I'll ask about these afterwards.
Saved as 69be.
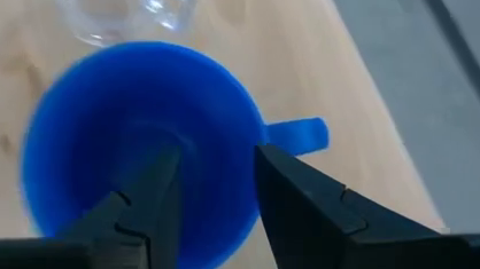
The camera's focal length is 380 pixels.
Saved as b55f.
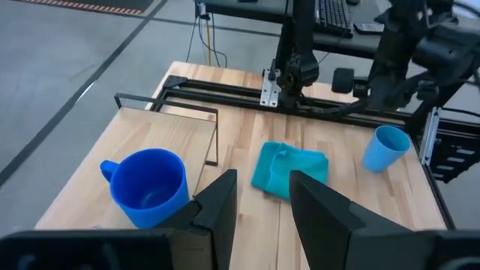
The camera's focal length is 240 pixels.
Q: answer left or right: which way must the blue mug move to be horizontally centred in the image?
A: right
